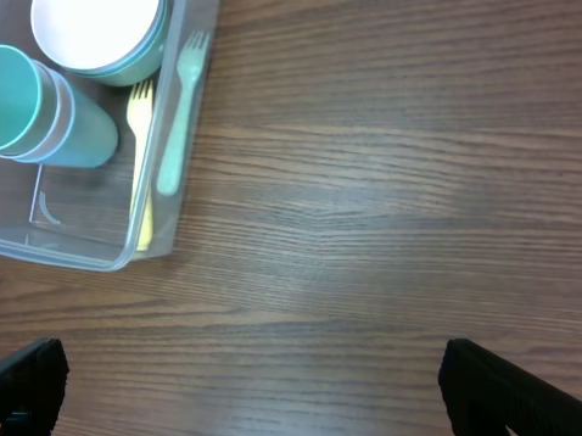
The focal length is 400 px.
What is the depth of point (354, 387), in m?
0.318
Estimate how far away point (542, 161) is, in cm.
30.4
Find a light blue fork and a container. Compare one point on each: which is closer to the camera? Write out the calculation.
Light blue fork: at (192, 59), depth: about 31.7 cm
Container: at (38, 213), depth: about 39.7 cm
Depths: 31.7 < 39.7
Closer to the camera: light blue fork
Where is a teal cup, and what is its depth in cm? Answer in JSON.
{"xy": [3, 98], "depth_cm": 30.6}
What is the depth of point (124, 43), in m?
0.321
